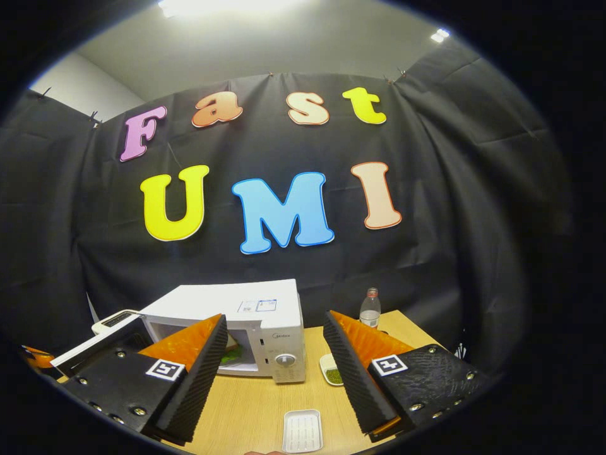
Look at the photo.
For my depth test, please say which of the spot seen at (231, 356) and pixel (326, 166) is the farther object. pixel (326, 166)
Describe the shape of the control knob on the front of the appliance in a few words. round
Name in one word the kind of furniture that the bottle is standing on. table
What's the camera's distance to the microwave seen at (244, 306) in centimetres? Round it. 43
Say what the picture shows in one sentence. Two black and orange gripper fingers reach toward a wooden table with an open white microwave, a bottle and small white dishes, in front of a black curtain with colorful letters spelling "Fast UMI".
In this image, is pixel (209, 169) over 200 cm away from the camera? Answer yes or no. no
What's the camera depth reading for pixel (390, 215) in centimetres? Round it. 75
